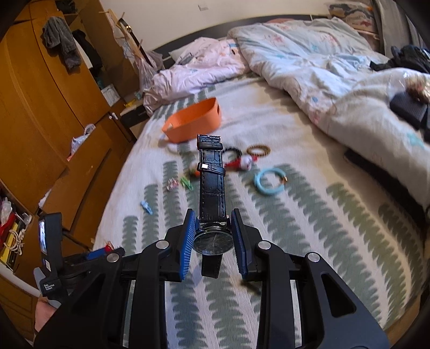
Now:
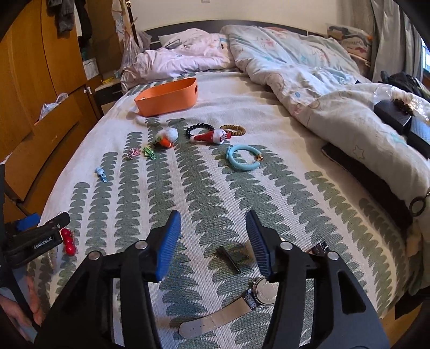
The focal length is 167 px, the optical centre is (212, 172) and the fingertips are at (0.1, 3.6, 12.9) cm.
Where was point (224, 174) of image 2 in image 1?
[253, 200]
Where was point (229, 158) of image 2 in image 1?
[257, 185]
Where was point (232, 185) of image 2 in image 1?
[261, 211]
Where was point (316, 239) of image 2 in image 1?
[333, 252]
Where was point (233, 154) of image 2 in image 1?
[260, 180]
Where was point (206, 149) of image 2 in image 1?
[236, 176]
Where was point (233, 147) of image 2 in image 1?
[260, 172]
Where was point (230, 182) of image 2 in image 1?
[259, 208]
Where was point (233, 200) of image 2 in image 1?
[262, 225]
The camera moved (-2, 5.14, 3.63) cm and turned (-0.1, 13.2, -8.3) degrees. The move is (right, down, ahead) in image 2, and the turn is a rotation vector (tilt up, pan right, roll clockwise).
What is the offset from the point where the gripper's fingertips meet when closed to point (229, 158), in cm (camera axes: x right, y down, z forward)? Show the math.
Same point in image 1: (257, 185)
Lens distortion: small
Corrected for the turn = (257, 185) rotated by (0.1, -13.2, 8.3) degrees = (215, 188)
Shift in y = 188 - 158 = 30 px
Pixels from centre = 188 - 172 = 16 px
Depth = (focal length · move down - pixels from centre · move ahead) / shift = (167 · 5.14 - 16 · 3.63) / 30 = (858.38 - 58.08) / 30 = 800.3 / 30 = 26.7 cm
Right of the camera = (x - centre x) · depth / focal length = (229 - 212) · 26.7 / 167 = 2.7 cm
Down from the camera = (y - centre y) · depth / focal length = (158 - 172) · 26.7 / 167 = -2.2 cm
From the fingertips = (right, down, depth) - fingertips = (2.7, -2.2, 26.7) - (0.1, 3.6, 12.9) = (2.6, -5.8, 13.8) cm
If I closed now, would that point be between the fingertips? no
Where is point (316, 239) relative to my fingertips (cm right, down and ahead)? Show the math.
Same point in image 1: (333, 252)
Lens distortion: too large to triangulate
Depth by eye ≈ 16.8 cm
Right of the camera ≈ 13.2 cm
Down from the camera ≈ 8.4 cm
From the fingertips = (right, down, depth) - fingertips = (13.2, 8.4, 16.8) - (0.1, 3.6, 12.9) = (13.1, 4.8, 3.9) cm
If I closed now, would that point be between the fingertips? no
